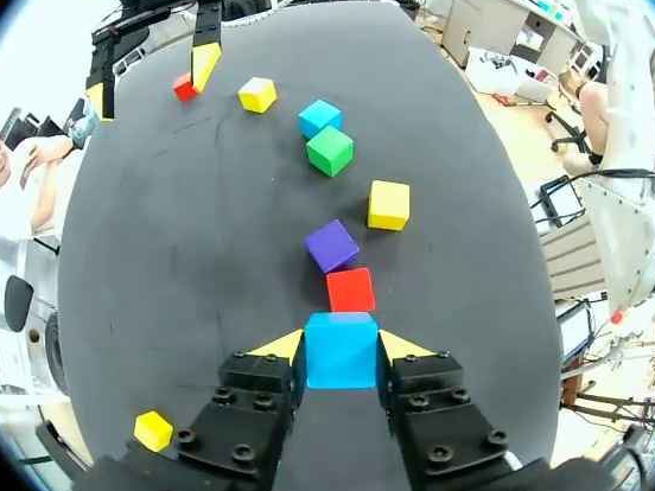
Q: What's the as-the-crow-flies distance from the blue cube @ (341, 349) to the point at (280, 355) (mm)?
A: It's about 28 mm.
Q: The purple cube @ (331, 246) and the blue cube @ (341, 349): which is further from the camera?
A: That's the purple cube.
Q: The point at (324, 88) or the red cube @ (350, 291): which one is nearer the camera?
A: That's the red cube @ (350, 291).
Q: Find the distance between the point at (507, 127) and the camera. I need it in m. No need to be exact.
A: Depth: 1.12 m.
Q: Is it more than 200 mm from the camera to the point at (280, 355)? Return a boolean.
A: False
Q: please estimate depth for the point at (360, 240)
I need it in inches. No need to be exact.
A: Estimated at 8 in.
